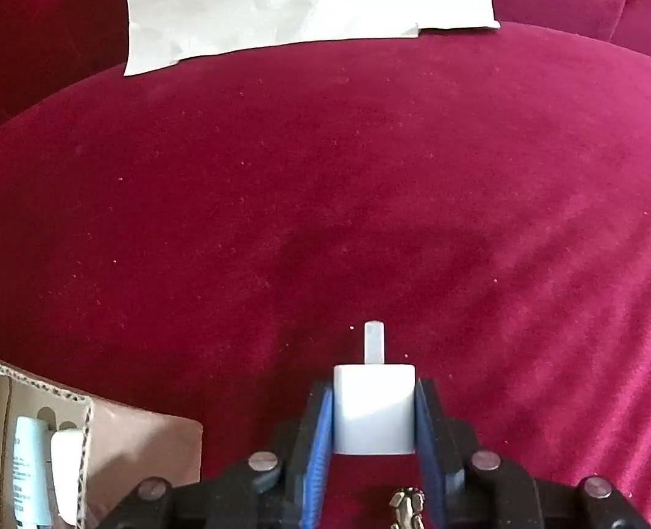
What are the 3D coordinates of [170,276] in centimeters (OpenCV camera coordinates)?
(-7.6, 0.5, 17.1)

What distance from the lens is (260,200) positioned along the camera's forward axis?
180 mm

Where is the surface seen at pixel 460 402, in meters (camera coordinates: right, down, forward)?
(0.050, 0.052, 0.127)

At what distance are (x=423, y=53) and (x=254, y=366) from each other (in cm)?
21.4

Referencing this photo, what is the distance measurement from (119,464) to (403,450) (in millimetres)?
88

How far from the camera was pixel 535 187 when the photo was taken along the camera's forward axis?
0.520 ft

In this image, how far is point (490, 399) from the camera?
4.94 inches

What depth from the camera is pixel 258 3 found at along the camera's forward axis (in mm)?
241

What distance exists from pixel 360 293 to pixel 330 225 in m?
0.035

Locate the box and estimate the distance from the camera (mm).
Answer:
(138, 437), 97 mm

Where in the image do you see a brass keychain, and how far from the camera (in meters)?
[409, 516], 0.107 meters

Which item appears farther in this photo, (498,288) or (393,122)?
(393,122)

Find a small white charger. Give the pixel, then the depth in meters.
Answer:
(375, 410), 0.110 meters

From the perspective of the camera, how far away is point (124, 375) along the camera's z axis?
0.153 m

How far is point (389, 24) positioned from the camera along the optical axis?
229 mm

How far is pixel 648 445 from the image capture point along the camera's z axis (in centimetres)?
10.1

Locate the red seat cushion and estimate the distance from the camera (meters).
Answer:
(564,237), 0.146 meters

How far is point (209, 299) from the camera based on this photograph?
0.162 meters

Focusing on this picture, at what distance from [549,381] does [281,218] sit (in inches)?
5.38

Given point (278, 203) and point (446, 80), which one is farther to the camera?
point (446, 80)

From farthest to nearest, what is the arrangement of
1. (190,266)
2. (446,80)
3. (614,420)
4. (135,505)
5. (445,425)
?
1. (446,80)
2. (190,266)
3. (614,420)
4. (445,425)
5. (135,505)
